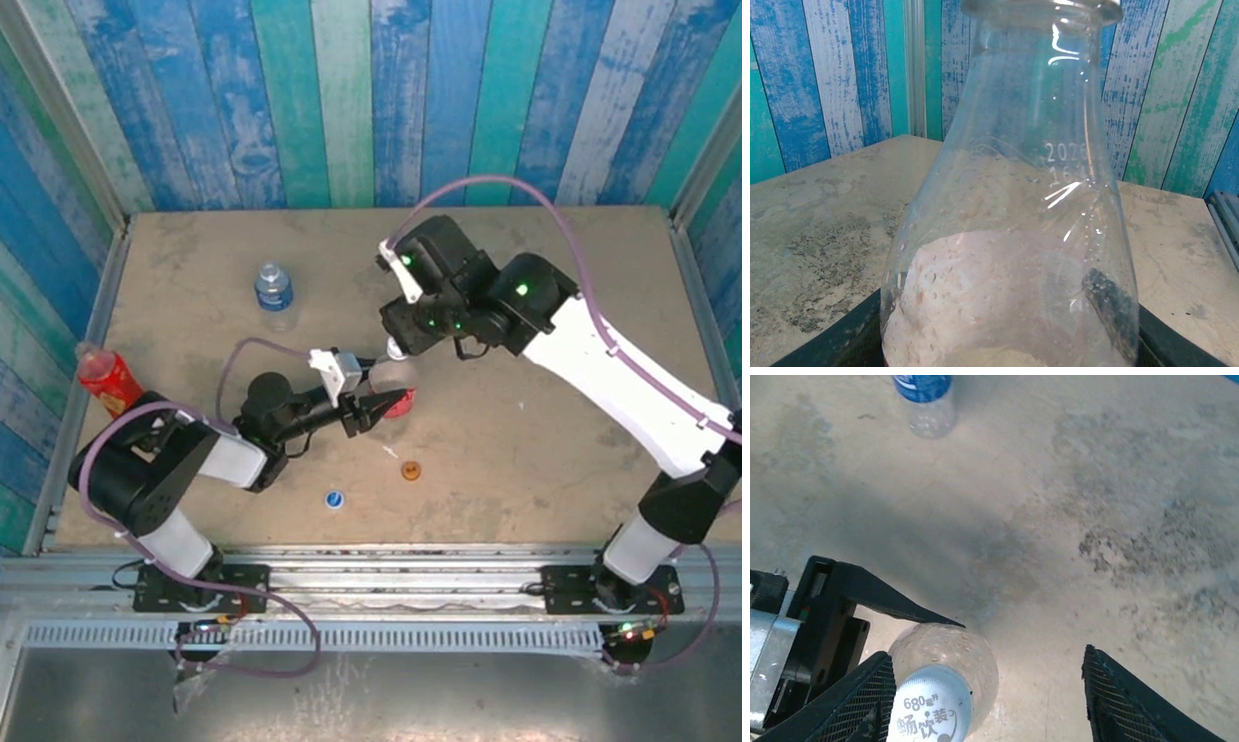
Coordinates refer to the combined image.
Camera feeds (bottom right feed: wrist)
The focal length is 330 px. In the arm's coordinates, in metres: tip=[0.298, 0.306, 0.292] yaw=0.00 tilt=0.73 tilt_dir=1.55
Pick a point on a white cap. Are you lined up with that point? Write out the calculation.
White cap: at (929, 714)
Going straight down, the gripper lands at: (987, 647)
Gap right in the image ≈ -0.024 m
Gap up in the image ≈ -0.020 m
Image right, in the arm's axes = (cos(yaw), sin(yaw)) = (cos(0.00), sin(0.00)) = (1.000, 0.000)
Image up, in the arm's axes = (-sin(yaw), cos(yaw)) = (0.000, 1.000)
Move = gap right × image right + gap up × image up = -0.024 × (1.000, 0.000) + (-0.020) × (0.000, 1.000) = (-0.024, -0.020) m
Goal = tip + move = (0.298, 0.306) + (-0.024, -0.020) = (0.274, 0.286) m
Length of the move = √((-0.024)² + (-0.020)²) = 0.031 m
Lined up (within 0.02 m)? 0.031 ≥ 0.02, so no
